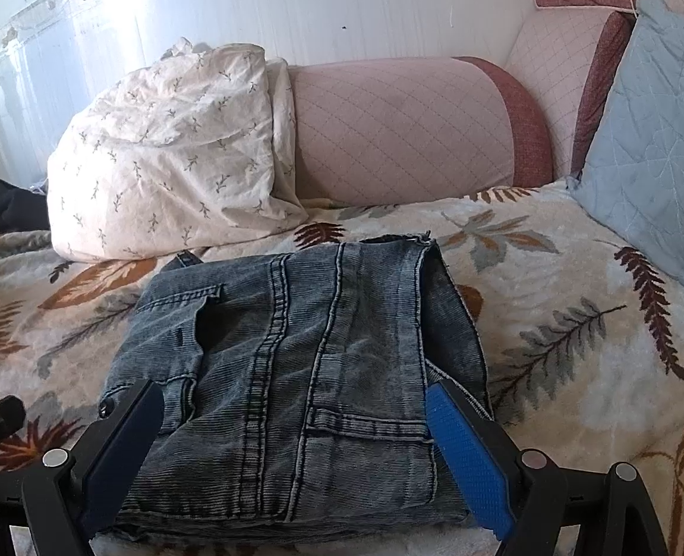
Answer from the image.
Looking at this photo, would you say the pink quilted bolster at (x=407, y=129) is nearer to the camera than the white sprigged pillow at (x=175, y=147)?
no

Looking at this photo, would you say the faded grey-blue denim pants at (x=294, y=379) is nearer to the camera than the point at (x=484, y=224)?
yes

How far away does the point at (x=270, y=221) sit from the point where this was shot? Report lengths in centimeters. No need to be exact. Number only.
44

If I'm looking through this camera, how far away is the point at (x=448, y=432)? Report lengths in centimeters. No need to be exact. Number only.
10

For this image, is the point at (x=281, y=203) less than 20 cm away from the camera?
no

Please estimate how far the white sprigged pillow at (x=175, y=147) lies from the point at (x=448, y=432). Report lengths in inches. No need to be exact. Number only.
17

